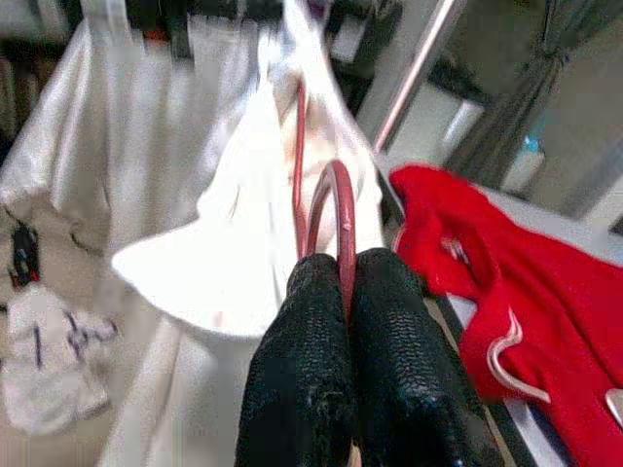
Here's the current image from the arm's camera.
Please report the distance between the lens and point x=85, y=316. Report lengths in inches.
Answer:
Approx. 40.5 in
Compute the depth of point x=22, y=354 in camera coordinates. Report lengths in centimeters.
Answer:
Approx. 92.5 cm
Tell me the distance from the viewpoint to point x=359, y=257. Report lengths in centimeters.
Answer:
Approx. 8.7 cm
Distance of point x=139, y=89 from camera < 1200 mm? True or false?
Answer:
True
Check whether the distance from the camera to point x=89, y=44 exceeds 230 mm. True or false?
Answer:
True
